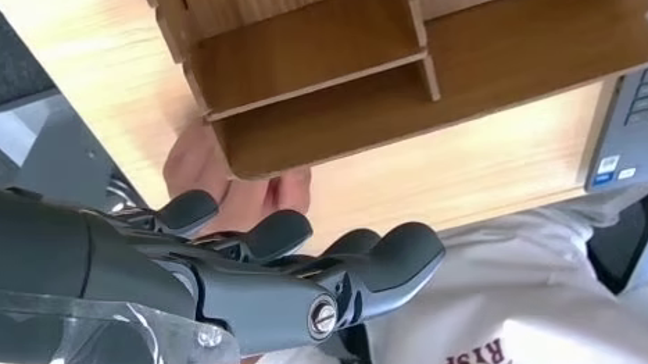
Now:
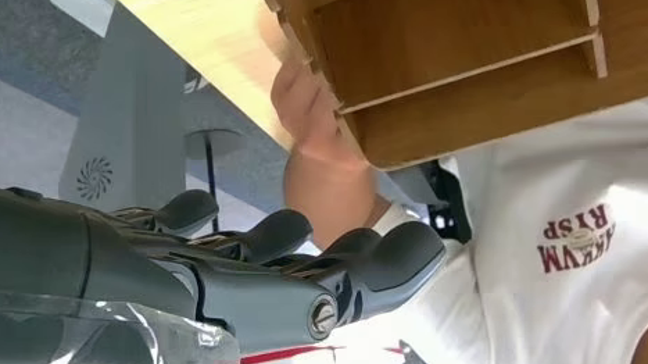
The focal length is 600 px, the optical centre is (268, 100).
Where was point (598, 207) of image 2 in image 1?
[494, 342]
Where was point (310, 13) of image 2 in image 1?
[192, 37]
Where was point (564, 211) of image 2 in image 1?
[462, 347]
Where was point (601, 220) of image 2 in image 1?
[498, 355]
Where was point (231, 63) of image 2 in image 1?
[129, 135]
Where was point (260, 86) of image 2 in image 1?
[154, 167]
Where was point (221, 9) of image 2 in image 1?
[125, 70]
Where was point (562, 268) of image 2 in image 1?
out of view
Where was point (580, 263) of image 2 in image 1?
out of view
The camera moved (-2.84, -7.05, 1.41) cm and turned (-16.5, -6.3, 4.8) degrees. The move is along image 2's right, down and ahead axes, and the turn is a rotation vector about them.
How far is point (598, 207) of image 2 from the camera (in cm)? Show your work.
Match in image 1: (494, 342)
Lens distortion: small
Corrected for the turn = (494, 342) rotated by (16.5, 6.3, -4.8) degrees = (567, 143)
Parallax in y = 143 - 207 = -64 px
Pixels from centre = 143 - 100 = 43 px
Depth = (focal length × move down - pixels from centre × move ahead) / parallax = (600 × (-7.05) - 43 × 1.41) / (-64) = (-4230 - 60.63) / (-64) = -4290.63 / (-64) = 67.0 cm
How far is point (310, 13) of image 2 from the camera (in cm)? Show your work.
Match in image 1: (192, 37)
Lens distortion: small
Corrected for the turn = (192, 37) rotated by (16.5, 6.3, -4.8) degrees = (243, -143)
Parallax in y = -143 - 13 = -156 px
Pixels from centre = -143 - 100 = -243 px
Depth = (focal length × move down - pixels from centre × move ahead) / parallax = (600 × (-7.05) - (-243) × 1.41) / (-156) = (-4230 - (-342.63)) / (-156) = -3887.37 / (-156) = 24.9 cm
